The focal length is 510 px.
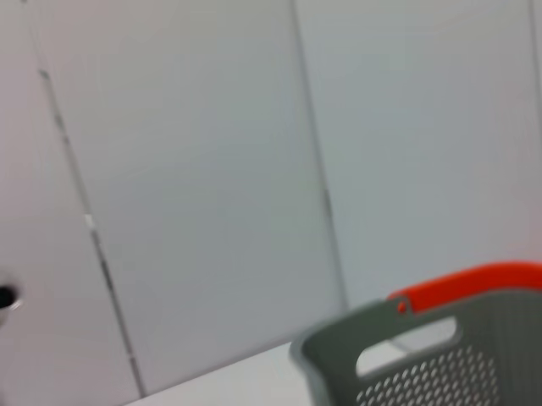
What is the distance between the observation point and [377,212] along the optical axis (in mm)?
695

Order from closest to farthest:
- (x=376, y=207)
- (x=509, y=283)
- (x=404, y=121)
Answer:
1. (x=509, y=283)
2. (x=404, y=121)
3. (x=376, y=207)

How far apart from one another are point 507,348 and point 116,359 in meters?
0.504

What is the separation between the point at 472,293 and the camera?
485 mm

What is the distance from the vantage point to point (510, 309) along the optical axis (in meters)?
0.480

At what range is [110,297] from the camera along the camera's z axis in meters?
0.703

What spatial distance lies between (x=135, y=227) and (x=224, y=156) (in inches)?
6.27

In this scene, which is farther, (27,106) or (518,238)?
(27,106)

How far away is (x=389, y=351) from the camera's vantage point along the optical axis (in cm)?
74.7

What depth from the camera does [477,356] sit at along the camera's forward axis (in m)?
0.496

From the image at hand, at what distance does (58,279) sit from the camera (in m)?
0.672

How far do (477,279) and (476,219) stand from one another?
80 millimetres

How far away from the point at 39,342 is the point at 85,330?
5.8 cm

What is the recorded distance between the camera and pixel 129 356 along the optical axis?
727 millimetres

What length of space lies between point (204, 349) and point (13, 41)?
1.588 ft

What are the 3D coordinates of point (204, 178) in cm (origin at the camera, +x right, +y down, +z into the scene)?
(-10.2, -3.9, 72.8)

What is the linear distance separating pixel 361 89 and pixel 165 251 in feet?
1.135

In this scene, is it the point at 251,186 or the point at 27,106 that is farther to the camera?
the point at 251,186

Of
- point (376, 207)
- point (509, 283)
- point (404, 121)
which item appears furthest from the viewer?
point (376, 207)

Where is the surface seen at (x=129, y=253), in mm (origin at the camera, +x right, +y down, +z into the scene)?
(-200, 65, 703)

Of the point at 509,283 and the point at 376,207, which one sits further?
the point at 376,207

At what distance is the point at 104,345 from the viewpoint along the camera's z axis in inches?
27.99

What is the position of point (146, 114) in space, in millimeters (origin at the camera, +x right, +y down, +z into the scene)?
(-171, -121, 681)
